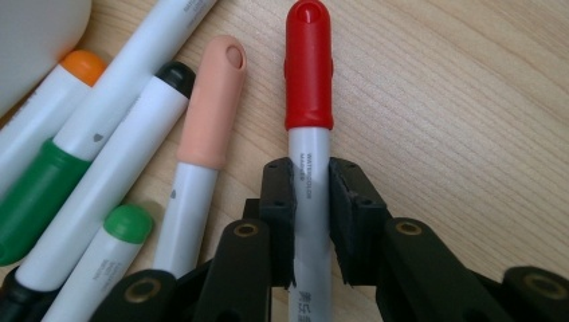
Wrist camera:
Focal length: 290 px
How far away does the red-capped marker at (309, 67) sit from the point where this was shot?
3.3 in
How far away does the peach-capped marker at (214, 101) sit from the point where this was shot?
3.9 in
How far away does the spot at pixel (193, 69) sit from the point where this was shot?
4.5 in
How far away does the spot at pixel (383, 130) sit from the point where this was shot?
4.5 in
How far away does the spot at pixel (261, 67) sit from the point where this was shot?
4.5 in
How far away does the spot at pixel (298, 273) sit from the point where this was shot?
3.4 in
